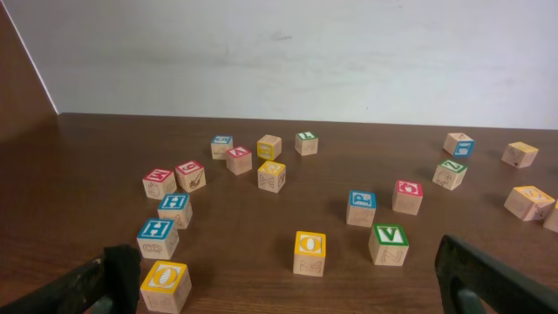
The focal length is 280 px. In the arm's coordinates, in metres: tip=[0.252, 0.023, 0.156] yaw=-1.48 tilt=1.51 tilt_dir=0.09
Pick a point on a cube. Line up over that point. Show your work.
Cube: pixel (309, 262)
Spot straight below the gripper: below the picture
Error right in the picture ~ 0.033 m
Error up in the picture ~ 0.127 m
Picture right, in the arm's axes = (cos(yaw), sin(yaw)) = (cos(-1.48), sin(-1.48)) = (0.091, -0.996)
Picture up, in the arm's axes = (-sin(yaw), cos(yaw)) = (0.996, 0.091)
Move = error right * picture right + error up * picture up = 0.033 * (0.091, -0.996) + 0.127 * (0.996, 0.091) = (0.129, -0.021) m
Target = tip + move = (0.252, 0.023) + (0.129, -0.021) = (0.381, 0.002) m
Distance to move = sqrt(0.129**2 + (-0.021)**2) = 0.131 m
Lined up already (within 0.02 m)? 0.131 >= 0.02, so no
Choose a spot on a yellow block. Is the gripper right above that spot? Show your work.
Yellow block: pixel (167, 271)
Spot straight below the gripper: below the picture
Error right in the picture ~ -0.099 m
Error up in the picture ~ 0.104 m
Picture right, in the arm's axes = (cos(yaw), sin(yaw)) = (cos(-1.48), sin(-1.48)) = (0.091, -0.996)
Picture up, in the arm's axes = (-sin(yaw), cos(yaw)) = (0.996, 0.091)
Move = error right * picture right + error up * picture up = -0.099 * (0.091, -0.996) + 0.104 * (0.996, 0.091) = (0.095, 0.108) m
Target = tip + move = (0.252, 0.023) + (0.095, 0.108) = (0.347, 0.131) m
Distance to move = sqrt(0.095**2 + 0.108**2) = 0.144 m
Lined up (within 0.02 m)? 0.144 >= 0.02, so no
